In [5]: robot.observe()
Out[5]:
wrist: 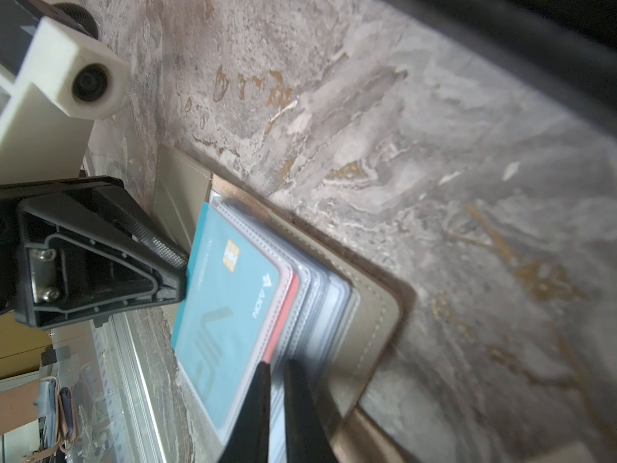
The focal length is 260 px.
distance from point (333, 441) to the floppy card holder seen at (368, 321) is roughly 4 cm
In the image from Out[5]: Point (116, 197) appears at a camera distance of 14 cm.
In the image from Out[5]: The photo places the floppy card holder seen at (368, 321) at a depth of 8 cm.
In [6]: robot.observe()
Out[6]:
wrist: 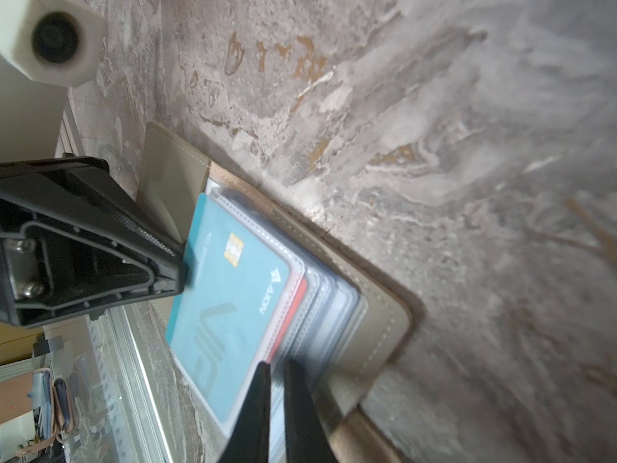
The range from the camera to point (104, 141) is 22 cm.
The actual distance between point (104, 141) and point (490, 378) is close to 31 cm.
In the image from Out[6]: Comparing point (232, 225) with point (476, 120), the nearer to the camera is point (476, 120).
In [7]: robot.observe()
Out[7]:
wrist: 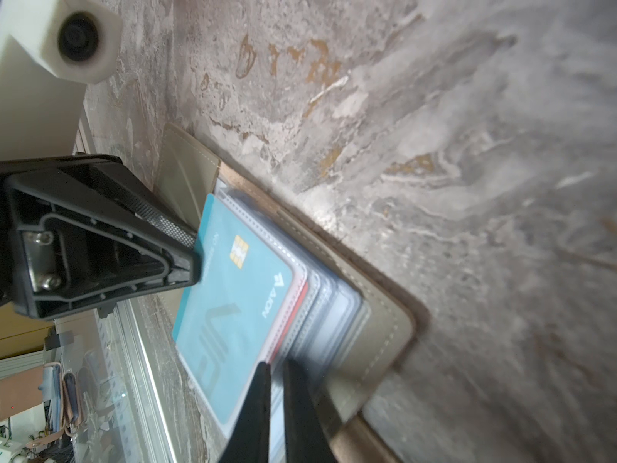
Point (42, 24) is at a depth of 8 cm.
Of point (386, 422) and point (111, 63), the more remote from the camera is point (111, 63).
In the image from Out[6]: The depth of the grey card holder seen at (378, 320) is 8 cm.
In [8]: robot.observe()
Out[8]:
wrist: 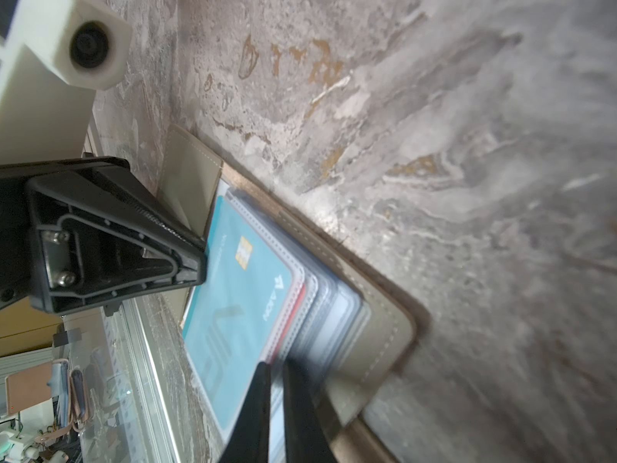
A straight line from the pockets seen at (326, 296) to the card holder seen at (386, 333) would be 2 cm long.
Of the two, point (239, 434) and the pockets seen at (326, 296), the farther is the pockets seen at (326, 296).
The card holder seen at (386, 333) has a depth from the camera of 8 cm.
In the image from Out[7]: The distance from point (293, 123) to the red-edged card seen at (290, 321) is 7 cm.
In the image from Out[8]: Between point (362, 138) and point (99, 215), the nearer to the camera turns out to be point (362, 138).
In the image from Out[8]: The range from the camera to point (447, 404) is 7 cm.
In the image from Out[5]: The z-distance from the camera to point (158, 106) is 17 cm.
